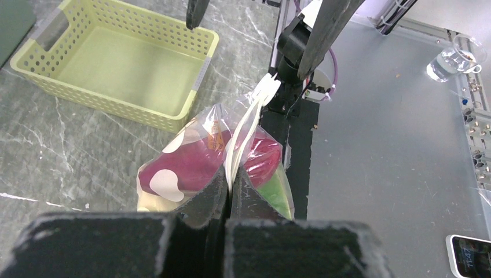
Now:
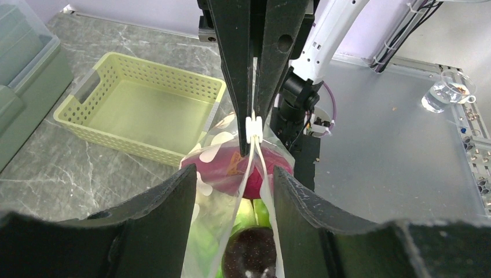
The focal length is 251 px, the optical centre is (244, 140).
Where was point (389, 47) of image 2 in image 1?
[401, 6]
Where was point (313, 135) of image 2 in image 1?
[311, 100]
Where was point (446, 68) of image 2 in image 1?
[454, 33]
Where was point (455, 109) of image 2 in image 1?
[459, 79]
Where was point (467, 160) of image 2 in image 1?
[465, 132]
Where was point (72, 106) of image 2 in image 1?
[34, 54]
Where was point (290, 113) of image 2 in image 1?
[289, 74]
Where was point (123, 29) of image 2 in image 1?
out of view
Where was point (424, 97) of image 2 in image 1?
[430, 64]
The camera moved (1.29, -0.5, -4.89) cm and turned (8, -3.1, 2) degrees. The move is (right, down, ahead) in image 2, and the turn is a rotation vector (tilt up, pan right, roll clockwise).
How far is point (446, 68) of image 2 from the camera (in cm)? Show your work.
Same point in image 1: (454, 33)
Lens distortion: small
Without the rotation = (454, 33) rotated by (-8, 3.1, -2) degrees = (463, 61)
Disparity in x = 463 - 446 = 17 px
Pixels from centre = 463 - 244 = 219 px
Depth = (focal length × move right - pixels from centre × move ahead) / disparity = (251 × 1.29 - 219 × (-4.89)) / 17 = (323.79 - (-1070.91)) / 17 = 1394.7 / 17 = 82.0 cm
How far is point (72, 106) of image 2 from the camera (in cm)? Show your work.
Same point in image 1: (34, 54)
Lens distortion: small
Without the rotation = (34, 54) rotated by (-8, 3.1, -2) degrees = (61, 101)
Disparity in x = 61 - 72 = -11 px
Pixels from centre = 61 - 244 = -183 px
Depth = (focal length × move right - pixels from centre × move ahead) / disparity = (251 × 1.29 - (-183) × (-4.89)) / (-11) = (323.79 - 894.87) / (-11) = -571.08 / (-11) = 51.9 cm
